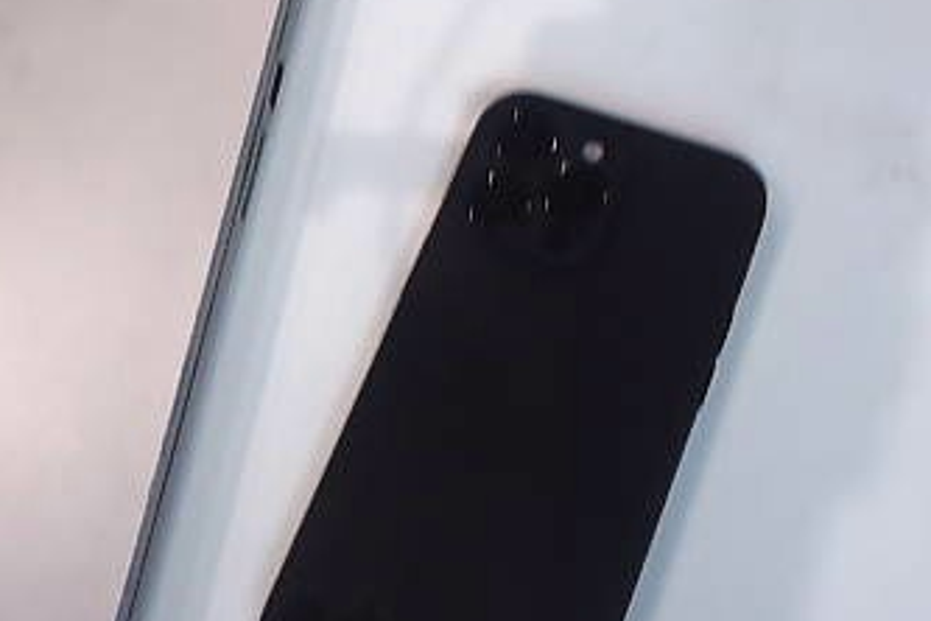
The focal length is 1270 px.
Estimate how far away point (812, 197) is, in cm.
32.8
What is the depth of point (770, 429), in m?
0.310
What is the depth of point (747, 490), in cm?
30.5
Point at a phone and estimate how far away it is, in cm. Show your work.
Position in the image: (487, 502)
Endpoints: (369, 371), (667, 490)
Apparent span = √((667 − 369)² + (490 − 371)²) = 321 px
Actual span ≈ 7.8 cm
Depth = focal length × actual span / apparent span = 1270 × 7.8 / 321 = 30.9 cm
